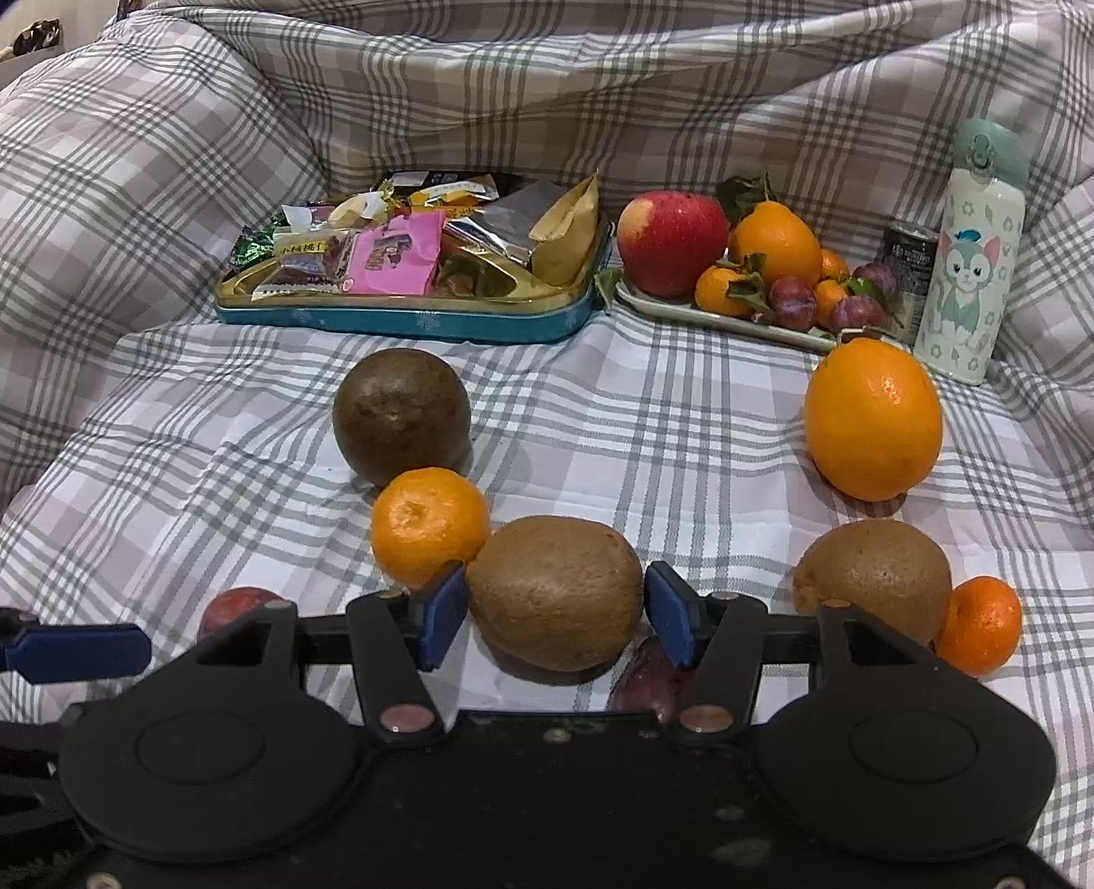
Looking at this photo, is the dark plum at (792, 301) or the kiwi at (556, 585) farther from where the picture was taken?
The dark plum is further.
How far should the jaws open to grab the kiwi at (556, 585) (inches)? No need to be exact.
It measures about 2 in.
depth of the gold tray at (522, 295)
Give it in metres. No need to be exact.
Looks like 0.29 m.
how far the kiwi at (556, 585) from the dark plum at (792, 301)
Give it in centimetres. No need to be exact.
25 cm or so.
